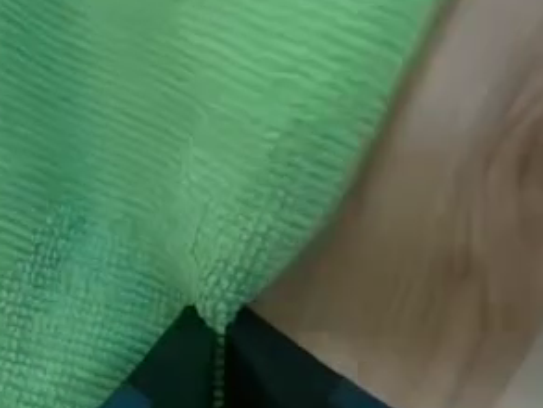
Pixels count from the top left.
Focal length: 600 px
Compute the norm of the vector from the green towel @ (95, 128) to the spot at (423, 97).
5.9 centimetres
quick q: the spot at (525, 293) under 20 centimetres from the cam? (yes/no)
Yes
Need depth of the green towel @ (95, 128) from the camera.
11.3 centimetres
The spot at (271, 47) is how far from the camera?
10.0 centimetres
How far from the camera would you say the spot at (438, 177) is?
10.0 centimetres
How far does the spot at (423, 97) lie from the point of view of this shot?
9.8 centimetres
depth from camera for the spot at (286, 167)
10.3 centimetres
